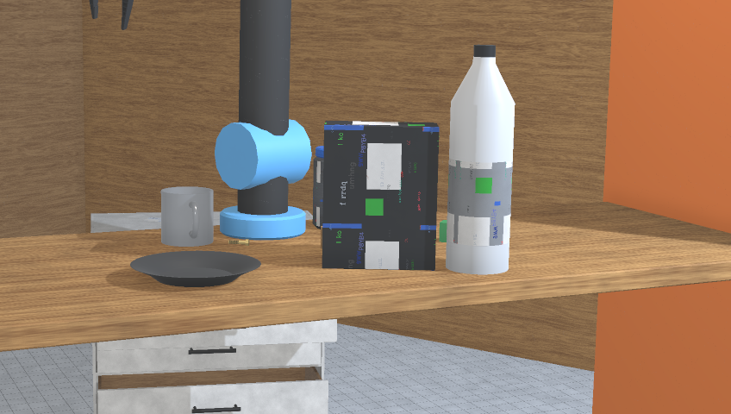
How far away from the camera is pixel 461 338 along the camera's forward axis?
4662mm

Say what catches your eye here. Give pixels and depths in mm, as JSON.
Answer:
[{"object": "plate", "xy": [195, 267], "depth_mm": 1724}, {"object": "mug", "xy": [186, 216], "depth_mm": 1880}]

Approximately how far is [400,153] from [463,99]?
11.2cm

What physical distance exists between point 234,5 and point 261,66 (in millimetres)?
3188

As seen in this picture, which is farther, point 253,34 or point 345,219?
point 253,34

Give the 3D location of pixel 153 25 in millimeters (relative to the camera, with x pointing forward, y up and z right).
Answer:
(5289, 759, -888)

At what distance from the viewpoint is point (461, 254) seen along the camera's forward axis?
5.710 feet

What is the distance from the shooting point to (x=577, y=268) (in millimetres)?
1789

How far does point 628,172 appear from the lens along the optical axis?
232.9 cm

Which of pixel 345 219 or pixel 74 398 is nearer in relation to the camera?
pixel 345 219

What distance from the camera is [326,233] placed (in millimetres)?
1746

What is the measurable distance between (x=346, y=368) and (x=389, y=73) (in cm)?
111.1

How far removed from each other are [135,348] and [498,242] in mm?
1634

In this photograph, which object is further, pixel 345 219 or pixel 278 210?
pixel 278 210

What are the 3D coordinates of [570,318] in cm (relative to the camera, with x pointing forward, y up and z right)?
(441.2, -38.9, 71.4)

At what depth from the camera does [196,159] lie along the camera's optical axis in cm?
525.3

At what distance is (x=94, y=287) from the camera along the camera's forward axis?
5.295 feet

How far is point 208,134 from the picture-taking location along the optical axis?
5.20 meters
